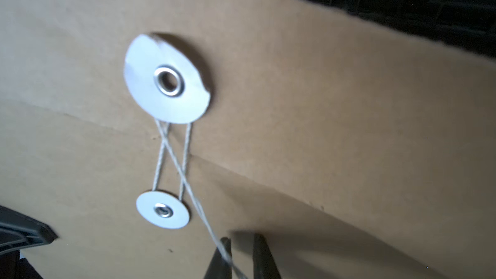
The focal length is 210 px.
Within 20 millimeters, is the end effector aimed at the white disc seen at (156, 203)? (Y/N)
Answer: N
how much further forward from fingertips to the white disc seen at (156, 203)
[mm] Roughly is fine.
Answer: roughly 8 millimeters
